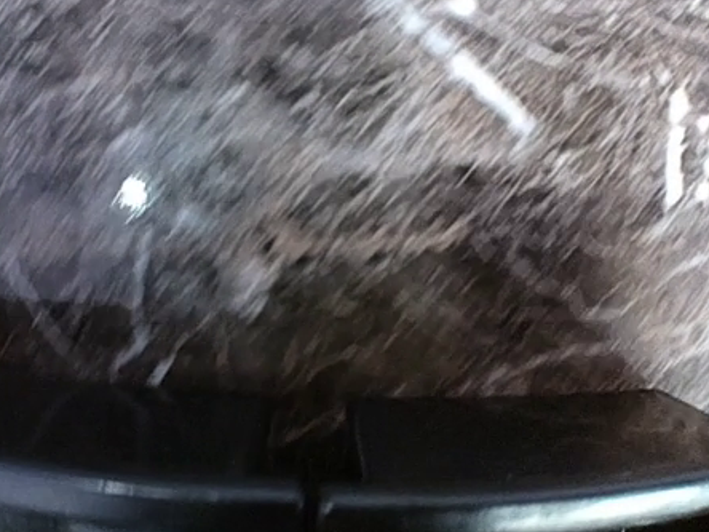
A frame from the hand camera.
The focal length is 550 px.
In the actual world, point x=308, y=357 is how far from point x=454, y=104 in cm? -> about 8.1cm
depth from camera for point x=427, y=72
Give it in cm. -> about 14.7cm
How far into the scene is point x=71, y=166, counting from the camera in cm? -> about 14.1cm
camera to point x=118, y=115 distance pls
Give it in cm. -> about 14.1cm
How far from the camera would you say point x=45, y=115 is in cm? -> about 13.9cm
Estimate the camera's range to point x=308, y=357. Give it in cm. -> about 15.0cm
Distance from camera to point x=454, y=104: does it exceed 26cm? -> nope
